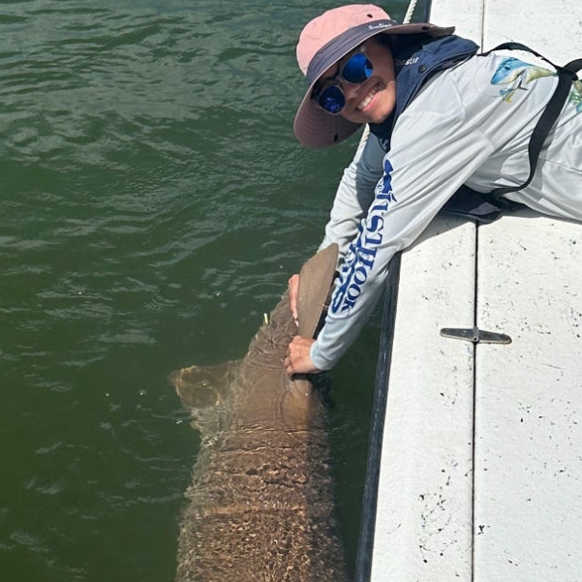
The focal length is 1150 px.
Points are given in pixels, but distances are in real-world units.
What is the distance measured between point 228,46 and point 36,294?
254 centimetres

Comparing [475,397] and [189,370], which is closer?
[475,397]

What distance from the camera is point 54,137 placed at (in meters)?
6.36

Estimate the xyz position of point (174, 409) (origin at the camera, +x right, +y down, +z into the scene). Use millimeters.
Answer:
(-494, 502, 4882)

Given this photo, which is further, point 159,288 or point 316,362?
point 159,288

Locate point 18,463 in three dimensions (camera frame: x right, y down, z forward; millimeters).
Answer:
(-1089, 690, 4594)

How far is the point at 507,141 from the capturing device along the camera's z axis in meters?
3.26

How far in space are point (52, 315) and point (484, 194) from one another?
254 cm

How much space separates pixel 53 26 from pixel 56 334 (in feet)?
9.19

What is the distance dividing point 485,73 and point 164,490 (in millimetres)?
2124

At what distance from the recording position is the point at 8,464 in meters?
4.59

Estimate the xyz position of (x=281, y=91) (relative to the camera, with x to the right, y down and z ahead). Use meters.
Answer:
(-0.06, -1.19, 6.89)

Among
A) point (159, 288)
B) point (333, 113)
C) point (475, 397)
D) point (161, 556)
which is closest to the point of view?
point (475, 397)

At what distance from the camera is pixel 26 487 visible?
450cm

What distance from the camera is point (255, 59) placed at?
23.5 ft

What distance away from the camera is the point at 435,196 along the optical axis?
326 centimetres

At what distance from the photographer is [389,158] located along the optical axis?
128 inches

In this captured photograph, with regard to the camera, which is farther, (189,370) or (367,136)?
(189,370)

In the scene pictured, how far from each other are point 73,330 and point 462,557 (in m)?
3.16

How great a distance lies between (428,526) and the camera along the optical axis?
8.01ft

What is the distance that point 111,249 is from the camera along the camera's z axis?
5668 mm

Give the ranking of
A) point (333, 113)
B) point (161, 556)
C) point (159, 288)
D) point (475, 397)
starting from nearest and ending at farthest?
point (475, 397) < point (333, 113) < point (161, 556) < point (159, 288)

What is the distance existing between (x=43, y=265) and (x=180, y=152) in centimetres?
117
